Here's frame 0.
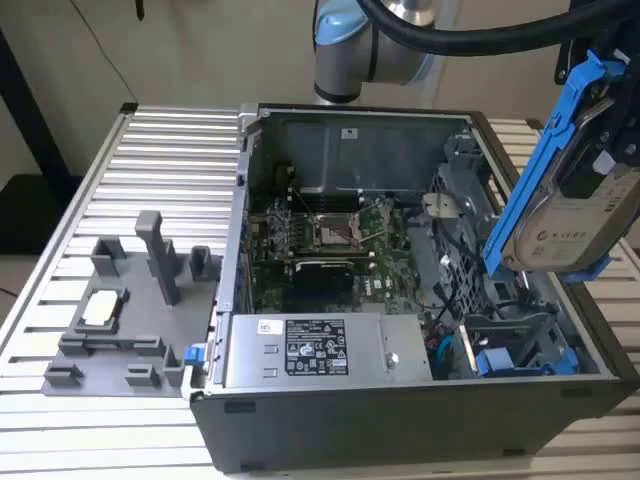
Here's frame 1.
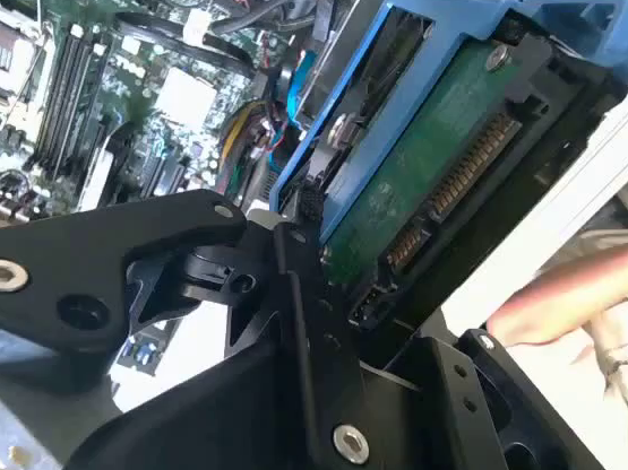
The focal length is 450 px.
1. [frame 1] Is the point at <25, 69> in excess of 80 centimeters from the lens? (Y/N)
N
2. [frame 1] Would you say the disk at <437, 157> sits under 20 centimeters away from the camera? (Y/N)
Y
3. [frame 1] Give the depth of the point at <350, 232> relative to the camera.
about 12.4 centimeters
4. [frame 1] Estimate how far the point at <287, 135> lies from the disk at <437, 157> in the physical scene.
about 26.6 centimeters
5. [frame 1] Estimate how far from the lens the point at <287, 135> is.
about 35.5 centimeters
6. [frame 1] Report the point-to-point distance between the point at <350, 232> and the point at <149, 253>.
about 5.7 centimeters
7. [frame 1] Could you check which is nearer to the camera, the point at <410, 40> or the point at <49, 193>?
the point at <410, 40>
